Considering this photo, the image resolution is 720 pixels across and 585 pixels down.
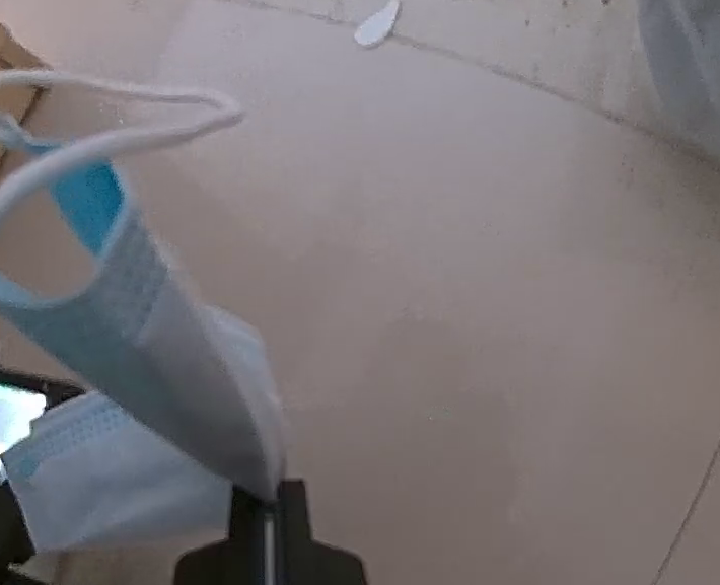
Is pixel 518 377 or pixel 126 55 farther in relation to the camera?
pixel 126 55

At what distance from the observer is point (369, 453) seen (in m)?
0.345

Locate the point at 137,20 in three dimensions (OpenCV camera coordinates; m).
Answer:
(-0.166, -0.216, 0.432)

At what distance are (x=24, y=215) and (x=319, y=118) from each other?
224mm

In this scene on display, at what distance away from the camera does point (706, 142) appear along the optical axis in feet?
1.026

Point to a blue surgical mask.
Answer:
(154,346)

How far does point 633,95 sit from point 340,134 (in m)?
0.193

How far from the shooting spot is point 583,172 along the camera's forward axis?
1.168ft

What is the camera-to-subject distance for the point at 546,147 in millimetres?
363

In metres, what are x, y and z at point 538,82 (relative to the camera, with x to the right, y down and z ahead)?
(0.117, -0.134, 0.371)

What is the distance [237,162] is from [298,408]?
0.162 meters

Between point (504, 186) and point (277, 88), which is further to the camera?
point (277, 88)

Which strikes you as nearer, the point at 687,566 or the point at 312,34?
the point at 687,566

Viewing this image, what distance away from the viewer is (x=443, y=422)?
34.2 cm

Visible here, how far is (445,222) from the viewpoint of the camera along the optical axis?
0.363 meters

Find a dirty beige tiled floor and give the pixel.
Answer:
(468, 277)

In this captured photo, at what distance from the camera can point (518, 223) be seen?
1.169 ft

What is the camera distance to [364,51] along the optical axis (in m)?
0.393

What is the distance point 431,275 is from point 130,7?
319mm
